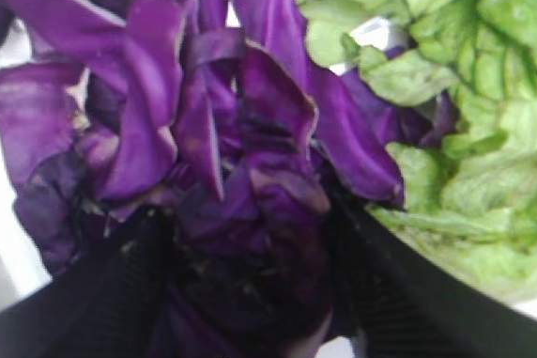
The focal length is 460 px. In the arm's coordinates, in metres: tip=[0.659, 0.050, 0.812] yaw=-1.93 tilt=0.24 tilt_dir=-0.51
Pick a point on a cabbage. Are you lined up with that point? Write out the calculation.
Cabbage: at (217, 162)
Going straight down, the gripper lands at: (251, 237)
Gap right in the picture ≈ -0.008 m
Gap up in the picture ≈ 0.022 m
Picture right, in the arm's axes = (cos(yaw), sin(yaw)) = (cos(-1.93), sin(-1.93)) = (-0.352, -0.936)
Picture up, in the arm's axes = (-sin(yaw), cos(yaw)) = (0.936, -0.352)
Move = gap right × picture right + gap up × picture up = -0.008 × (-0.352, -0.936) + 0.022 × (0.936, -0.352) = (0.023, 0.000) m
New position = tip + move = (0.659, 0.050) + (0.023, 0.000) = (0.682, 0.050) m
Distance to move = √(0.023² + 0.000²) = 0.023 m
Lined up (within 0.02 m)? 0.023 ≥ 0.02, so no
